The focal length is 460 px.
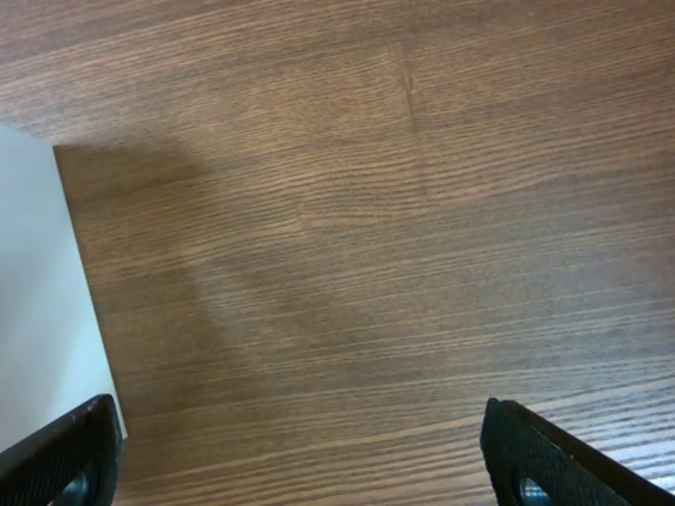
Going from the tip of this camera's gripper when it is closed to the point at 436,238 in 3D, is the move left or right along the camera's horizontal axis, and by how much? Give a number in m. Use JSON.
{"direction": "right", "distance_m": 0.062}

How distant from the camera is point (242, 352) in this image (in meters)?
0.265

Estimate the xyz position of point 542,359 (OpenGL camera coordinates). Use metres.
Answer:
(0.114, -0.060, -0.262)

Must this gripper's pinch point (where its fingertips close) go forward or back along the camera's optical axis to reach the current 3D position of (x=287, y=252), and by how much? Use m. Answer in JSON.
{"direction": "forward", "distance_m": 0.173}

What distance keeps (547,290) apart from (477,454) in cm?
10.1

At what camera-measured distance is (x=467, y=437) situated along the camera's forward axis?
26.1cm

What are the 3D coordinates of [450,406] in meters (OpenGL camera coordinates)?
(0.064, -0.087, -0.262)

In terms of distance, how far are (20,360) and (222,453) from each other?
12.3 centimetres

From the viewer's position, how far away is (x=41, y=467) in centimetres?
6.4

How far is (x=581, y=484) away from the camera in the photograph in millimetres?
66

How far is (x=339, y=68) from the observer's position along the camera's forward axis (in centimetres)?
27.2

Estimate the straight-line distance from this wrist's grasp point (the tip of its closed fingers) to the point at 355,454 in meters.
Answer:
0.186

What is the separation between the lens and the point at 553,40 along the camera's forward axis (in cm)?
27.0

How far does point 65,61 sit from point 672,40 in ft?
1.192

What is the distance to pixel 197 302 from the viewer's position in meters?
0.267

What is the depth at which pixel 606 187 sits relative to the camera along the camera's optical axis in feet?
0.871

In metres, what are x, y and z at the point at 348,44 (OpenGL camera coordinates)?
(0.006, 0.125, -0.273)

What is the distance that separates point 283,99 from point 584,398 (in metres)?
0.243

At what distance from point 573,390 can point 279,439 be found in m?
0.168

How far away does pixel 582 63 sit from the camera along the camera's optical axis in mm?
269

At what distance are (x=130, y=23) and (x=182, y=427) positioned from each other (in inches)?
9.89

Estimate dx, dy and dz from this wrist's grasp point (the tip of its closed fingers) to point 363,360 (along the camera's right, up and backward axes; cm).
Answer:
(2.0, -2.7, -16.9)
